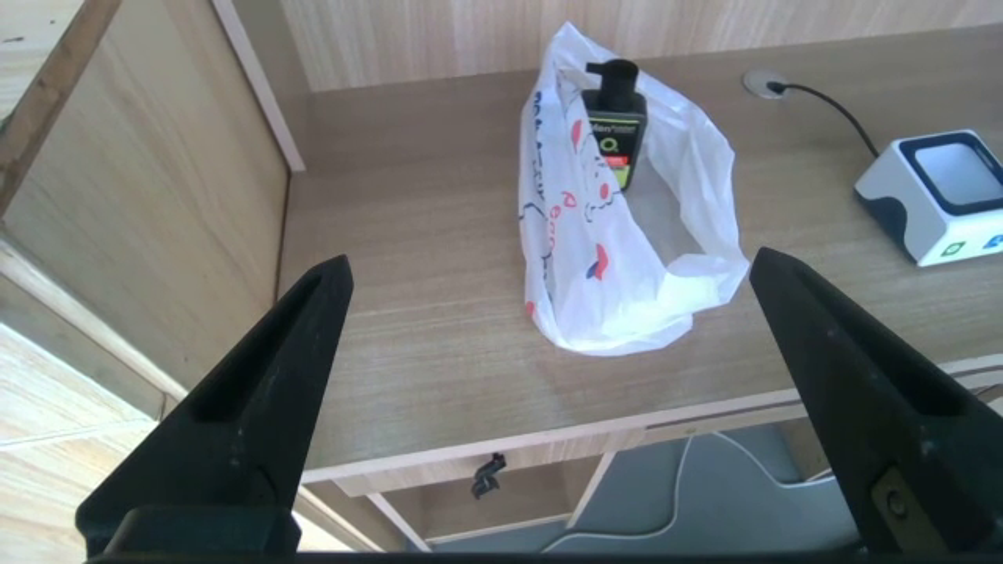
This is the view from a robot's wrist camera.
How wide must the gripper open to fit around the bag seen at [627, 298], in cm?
20.0
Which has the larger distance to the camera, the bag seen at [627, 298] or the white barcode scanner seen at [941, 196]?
white barcode scanner
